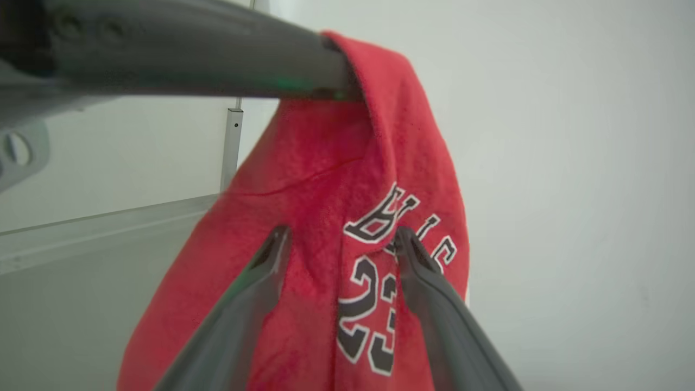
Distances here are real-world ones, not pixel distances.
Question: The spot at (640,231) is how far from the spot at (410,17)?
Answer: roughly 60.6 cm

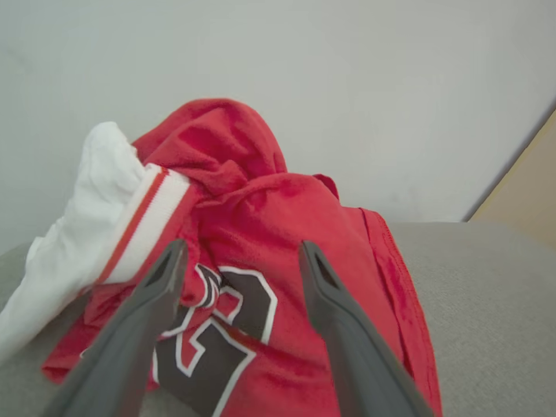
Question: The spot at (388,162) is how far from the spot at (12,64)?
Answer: roughly 70.6 cm

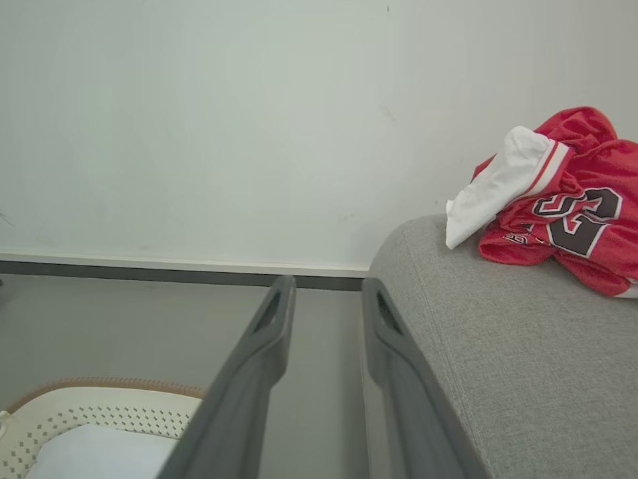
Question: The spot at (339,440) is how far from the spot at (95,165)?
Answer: roughly 74.1 cm

